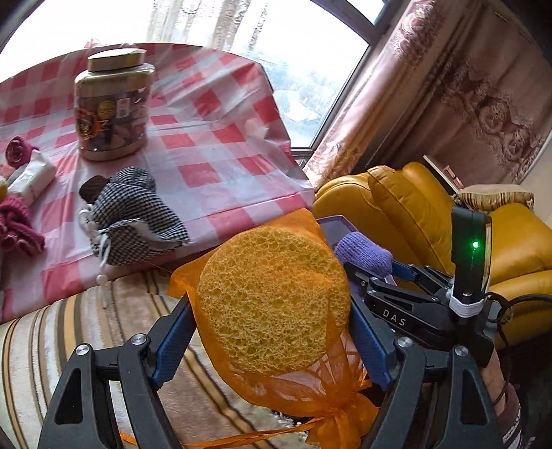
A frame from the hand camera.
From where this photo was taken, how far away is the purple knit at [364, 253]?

221 mm.

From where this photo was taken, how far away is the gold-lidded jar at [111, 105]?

203 mm.

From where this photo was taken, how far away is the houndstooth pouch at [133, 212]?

174 mm.

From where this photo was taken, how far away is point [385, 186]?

569 mm.

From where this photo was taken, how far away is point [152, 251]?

179 mm.

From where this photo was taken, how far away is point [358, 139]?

1128 mm.

